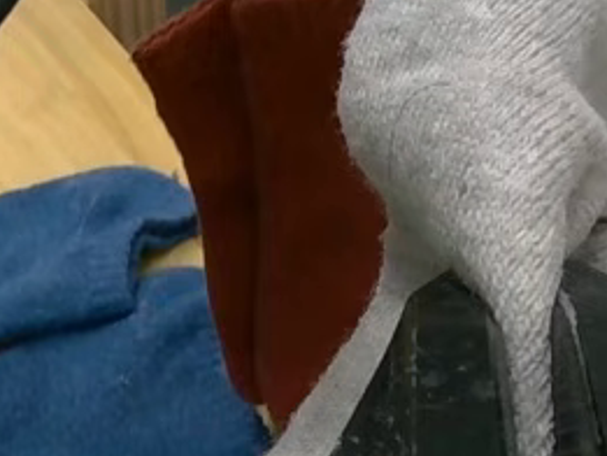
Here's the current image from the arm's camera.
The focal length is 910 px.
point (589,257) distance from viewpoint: 4 inches
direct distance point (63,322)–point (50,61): 7 inches
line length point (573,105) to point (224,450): 9 inches
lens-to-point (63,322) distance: 13 inches
